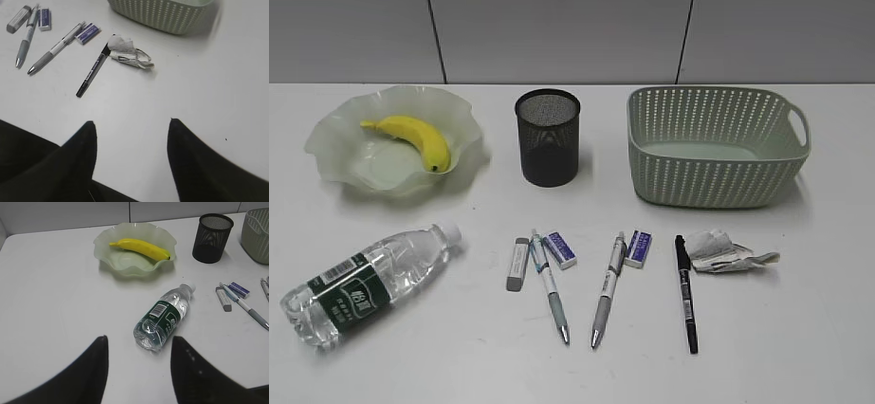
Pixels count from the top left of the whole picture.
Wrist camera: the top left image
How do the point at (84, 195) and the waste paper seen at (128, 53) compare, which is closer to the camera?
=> the point at (84, 195)
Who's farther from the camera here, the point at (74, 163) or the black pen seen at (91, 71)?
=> the black pen seen at (91, 71)
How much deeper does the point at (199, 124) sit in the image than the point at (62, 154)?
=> 24.8 centimetres
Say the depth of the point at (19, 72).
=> 35.5 centimetres
